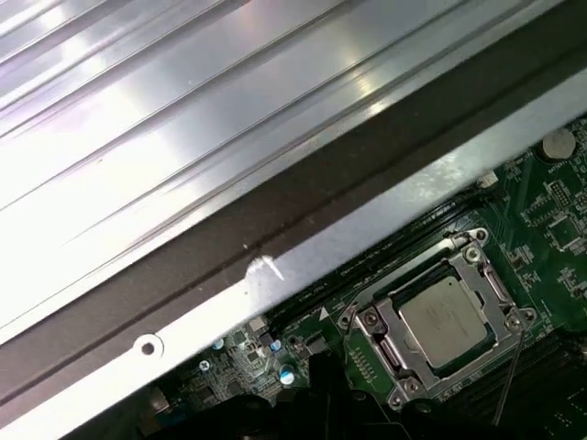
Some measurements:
Q: Please compare the point at (303, 247) and the point at (508, 380) and say which is nearer to the camera.
A: point at (303, 247)
Q: Can you estimate how far the point at (527, 344) is from the point at (303, 247)? [centimeters] Number only.
A: 21.7
Q: If you stretched a string from the point at (508, 380) straight to the point at (469, 83), how long would it be? [centimeters] Number only.
A: 21.1
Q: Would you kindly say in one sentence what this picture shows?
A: It shows a close view of a green computer circuit board with a processor in its socket, next to a silver metal edge and a ribbed metallic surface.
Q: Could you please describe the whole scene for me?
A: A green circuit board with a silver-topped processor held in a metal socket frame sits at the lower right. A ribbed, shiny metal surface fills the upper left, with a dark strip and a silver metal edge running diagonally between it and the board. Part of a dark object, probably the gripper, shows at the bottom edge.
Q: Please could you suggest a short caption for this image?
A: Processor on a circuit board beside ribbed metal
